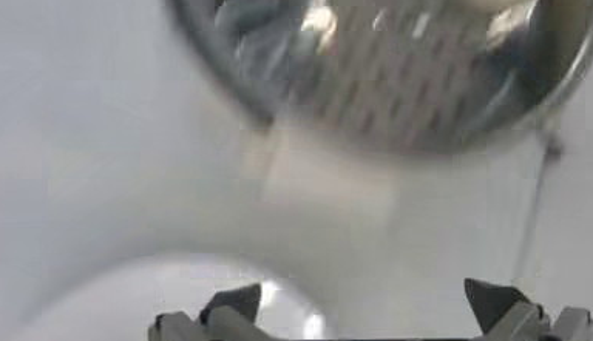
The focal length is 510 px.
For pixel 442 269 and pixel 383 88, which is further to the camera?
pixel 442 269

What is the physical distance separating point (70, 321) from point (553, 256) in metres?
0.47

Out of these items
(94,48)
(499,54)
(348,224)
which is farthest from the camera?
(348,224)

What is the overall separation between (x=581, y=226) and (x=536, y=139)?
0.371ft

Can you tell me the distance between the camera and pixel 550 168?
0.56 m

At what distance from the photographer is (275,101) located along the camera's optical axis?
301mm

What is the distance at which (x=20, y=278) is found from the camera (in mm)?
427

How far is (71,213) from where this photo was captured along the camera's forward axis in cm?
43.8

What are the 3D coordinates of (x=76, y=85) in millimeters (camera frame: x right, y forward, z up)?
(-182, 441, 71)

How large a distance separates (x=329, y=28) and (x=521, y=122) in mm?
140

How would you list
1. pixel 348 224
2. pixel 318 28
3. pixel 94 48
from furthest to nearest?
1. pixel 348 224
2. pixel 94 48
3. pixel 318 28

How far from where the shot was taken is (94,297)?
421mm

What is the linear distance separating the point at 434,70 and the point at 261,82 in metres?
0.13

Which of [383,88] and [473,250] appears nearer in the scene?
[383,88]

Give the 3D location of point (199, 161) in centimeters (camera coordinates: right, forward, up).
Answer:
(-8.5, 46.6, 0.8)

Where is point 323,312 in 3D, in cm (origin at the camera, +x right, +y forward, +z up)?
(2.7, 49.3, -13.8)

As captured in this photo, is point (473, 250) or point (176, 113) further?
point (473, 250)

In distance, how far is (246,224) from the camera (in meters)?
0.47

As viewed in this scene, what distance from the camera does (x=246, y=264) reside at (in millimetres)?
449

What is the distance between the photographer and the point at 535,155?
22.05 inches

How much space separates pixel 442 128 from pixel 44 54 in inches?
12.88

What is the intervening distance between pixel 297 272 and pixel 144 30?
0.26 meters

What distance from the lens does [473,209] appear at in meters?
0.54
